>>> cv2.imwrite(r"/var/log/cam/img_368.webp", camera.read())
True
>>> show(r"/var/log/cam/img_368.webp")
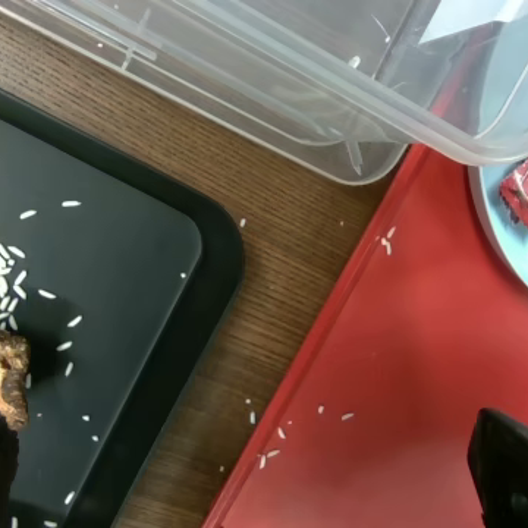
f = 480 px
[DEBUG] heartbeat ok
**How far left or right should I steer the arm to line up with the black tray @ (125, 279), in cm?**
left 4.9 centimeters

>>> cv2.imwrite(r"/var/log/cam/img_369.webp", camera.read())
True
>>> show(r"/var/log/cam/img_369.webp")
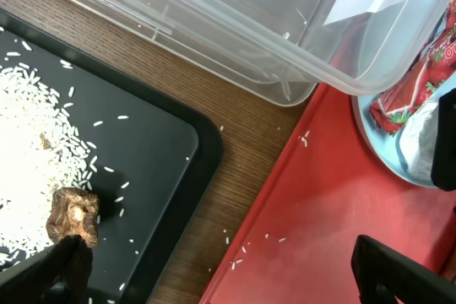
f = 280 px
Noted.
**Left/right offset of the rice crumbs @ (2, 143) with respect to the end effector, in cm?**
left 14.2 centimeters

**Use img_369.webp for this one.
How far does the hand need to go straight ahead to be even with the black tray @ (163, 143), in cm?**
11.1 centimeters

